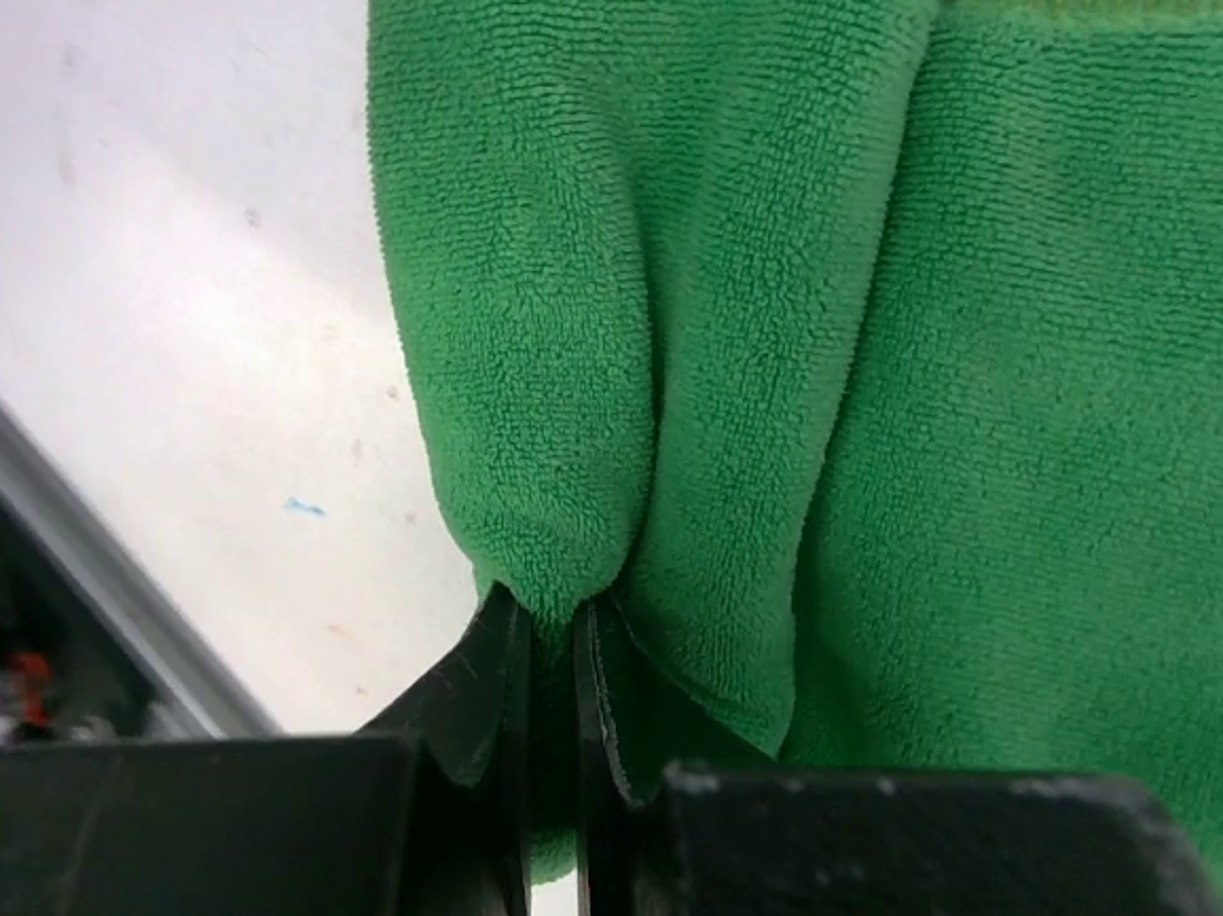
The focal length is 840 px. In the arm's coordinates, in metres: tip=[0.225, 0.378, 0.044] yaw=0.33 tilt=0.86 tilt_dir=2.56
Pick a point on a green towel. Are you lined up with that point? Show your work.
Green towel: at (758, 295)
Going straight down, the gripper lands at: (648, 553)
Offset right in the picture ≈ 0.037 m
Offset up in the picture ≈ 0.052 m
Picture right, in the arm's axes = (cos(yaw), sin(yaw)) = (cos(0.33), sin(0.33)) = (0.946, 0.324)
Picture up, in the arm's axes = (-sin(yaw), cos(yaw)) = (-0.324, 0.946)
Move = offset right × picture right + offset up × picture up = 0.037 × (0.946, 0.324) + 0.052 × (-0.324, 0.946) = (0.018, 0.061) m
New position = tip + move = (0.225, 0.378) + (0.018, 0.061) = (0.243, 0.439) m
Length of the move = √(0.018² + 0.061²) = 0.064 m
Lined up (within 0.02 m)? 0.064 ≥ 0.02, so no
